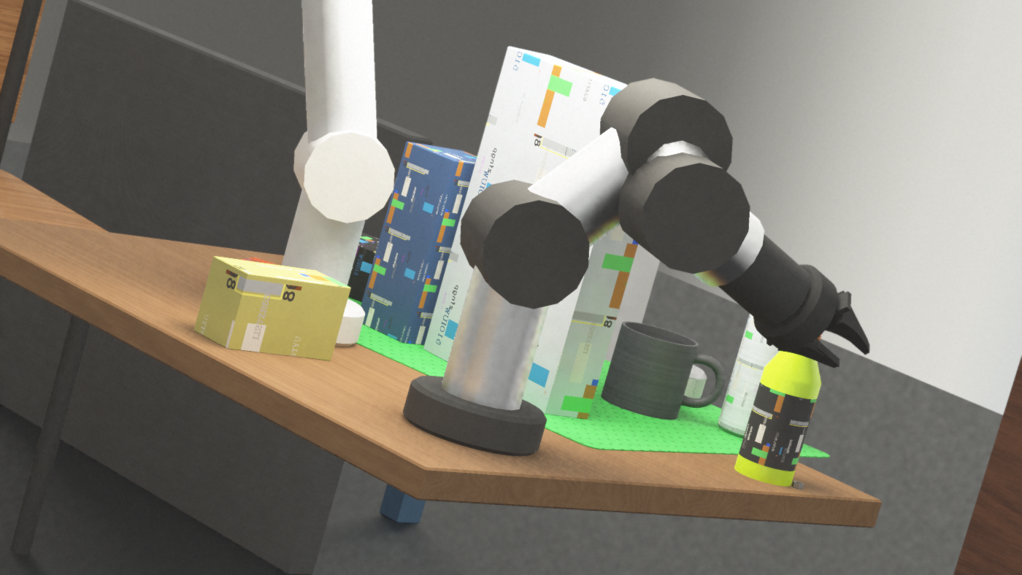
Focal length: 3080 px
Measured from the camera, point (x=697, y=544) is 5.54 meters away.
Looking at the box near (x=416, y=241) and point (x=12, y=71), what sits nearer the lens is the box near (x=416, y=241).
In this image, the depth of the bottle near (x=780, y=419) is roughly 2.88 meters.
The mug near (x=656, y=372) appears at a camera distance of 3.05 meters.
